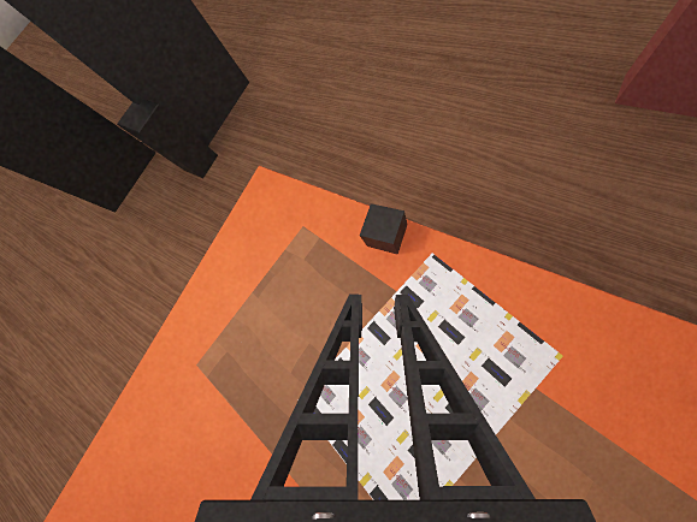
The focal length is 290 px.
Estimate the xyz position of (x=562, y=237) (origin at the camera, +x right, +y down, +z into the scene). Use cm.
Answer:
(80.3, -8.7, 103.8)

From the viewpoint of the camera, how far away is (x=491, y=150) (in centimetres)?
120.3

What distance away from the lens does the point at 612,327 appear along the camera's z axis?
348 millimetres

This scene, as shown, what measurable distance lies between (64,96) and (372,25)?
1.579 meters

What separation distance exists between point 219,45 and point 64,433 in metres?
2.040

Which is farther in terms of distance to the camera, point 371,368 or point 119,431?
point 119,431

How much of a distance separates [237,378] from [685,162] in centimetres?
159.1

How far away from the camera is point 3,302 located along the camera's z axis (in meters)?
1.806

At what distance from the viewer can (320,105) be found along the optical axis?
5.056ft

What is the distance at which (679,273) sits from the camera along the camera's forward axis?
0.909m

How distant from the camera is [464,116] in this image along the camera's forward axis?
50.55 inches

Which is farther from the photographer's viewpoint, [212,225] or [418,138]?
[212,225]

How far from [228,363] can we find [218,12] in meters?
2.587

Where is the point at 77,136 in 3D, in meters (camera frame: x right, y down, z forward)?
(-1.333, -0.617, 1.470)

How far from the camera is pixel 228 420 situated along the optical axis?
458 mm

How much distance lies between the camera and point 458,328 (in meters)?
0.398

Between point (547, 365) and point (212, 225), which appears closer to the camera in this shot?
point (547, 365)

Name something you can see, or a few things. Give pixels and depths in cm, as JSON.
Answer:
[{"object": "block", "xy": [384, 229], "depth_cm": 41.2}]
